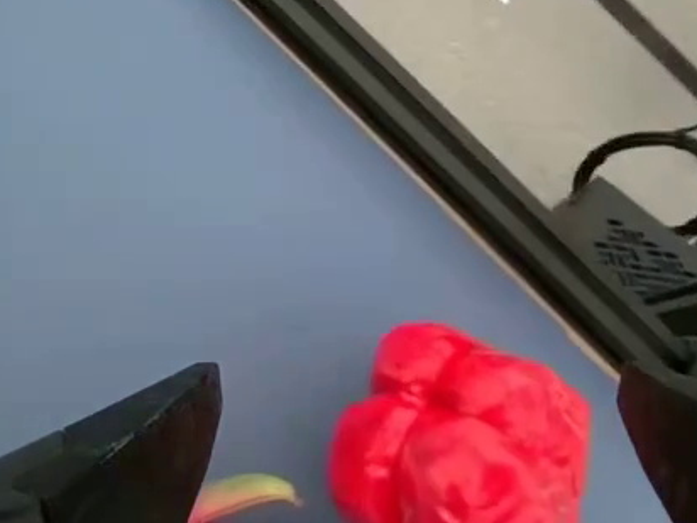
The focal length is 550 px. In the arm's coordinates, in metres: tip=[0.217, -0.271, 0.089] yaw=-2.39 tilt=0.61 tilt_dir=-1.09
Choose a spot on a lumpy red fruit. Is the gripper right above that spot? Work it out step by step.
Lumpy red fruit: at (466, 447)
Where the gripper would land: (377, 390)
Gap right in the picture: about 0.017 m
Gap up in the picture: about -0.014 m
Picture right, in the arm's axes = (cos(yaw), sin(yaw)) = (cos(-2.39), sin(-2.39)) = (-0.731, -0.683)
Picture up, in the arm's axes = (-sin(yaw), cos(yaw)) = (0.683, -0.731)
Move = gap right * picture right + gap up * picture up = 0.017 * (-0.731, -0.683) + (-0.014) * (0.683, -0.731) = (-0.022, -0.001) m
Target = tip + move = (0.217, -0.271) + (-0.022, -0.001) = (0.195, -0.272) m
Distance to move = sqrt((-0.022)^2 + (-0.001)^2) = 0.022 m
Lined up (within 0.02 m)? 0.022 >= 0.02, so no
